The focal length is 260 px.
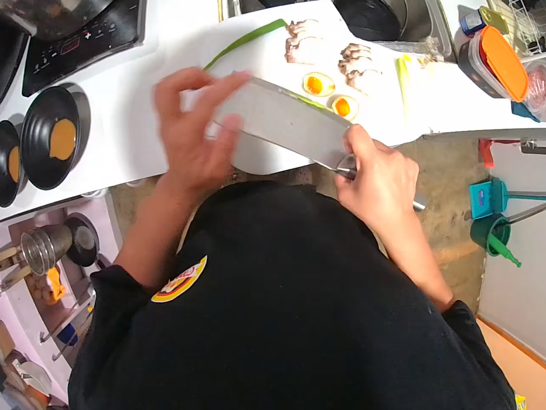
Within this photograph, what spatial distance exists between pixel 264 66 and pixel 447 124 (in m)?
0.36

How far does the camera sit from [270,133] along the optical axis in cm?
28.2

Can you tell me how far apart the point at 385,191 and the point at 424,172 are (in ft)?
4.57

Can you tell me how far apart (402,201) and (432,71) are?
0.34 metres

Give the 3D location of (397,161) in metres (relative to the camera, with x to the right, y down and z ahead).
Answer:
(0.125, -0.044, 0.239)

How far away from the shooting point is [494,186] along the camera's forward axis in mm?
1245

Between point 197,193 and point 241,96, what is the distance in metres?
0.12

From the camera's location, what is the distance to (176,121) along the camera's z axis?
0.19 meters

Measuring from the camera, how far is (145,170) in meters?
0.38

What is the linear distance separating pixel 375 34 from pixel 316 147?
0.39m

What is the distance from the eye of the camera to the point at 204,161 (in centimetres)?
20.9

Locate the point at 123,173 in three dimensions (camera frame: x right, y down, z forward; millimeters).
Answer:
(-245, -48, 372)

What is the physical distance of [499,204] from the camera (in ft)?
4.05

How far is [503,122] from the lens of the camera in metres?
0.41

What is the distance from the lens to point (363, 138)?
244 mm

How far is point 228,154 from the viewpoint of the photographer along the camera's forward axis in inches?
8.33

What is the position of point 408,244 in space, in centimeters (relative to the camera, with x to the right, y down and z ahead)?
(14.8, 4.5, 25.8)

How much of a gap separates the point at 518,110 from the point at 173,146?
74.5 centimetres
